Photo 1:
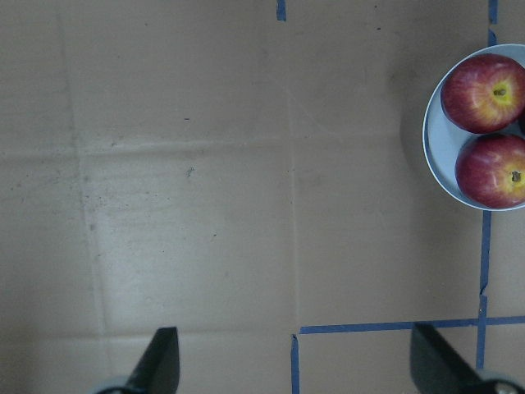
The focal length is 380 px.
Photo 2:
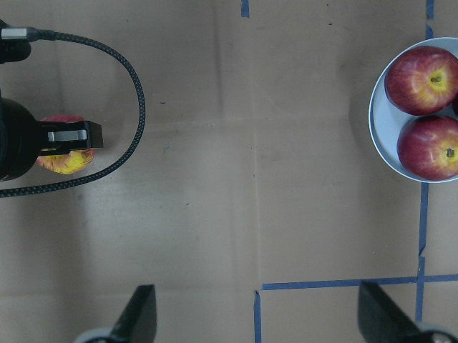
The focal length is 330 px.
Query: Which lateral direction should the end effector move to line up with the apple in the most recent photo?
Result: right
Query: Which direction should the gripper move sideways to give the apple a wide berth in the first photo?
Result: left
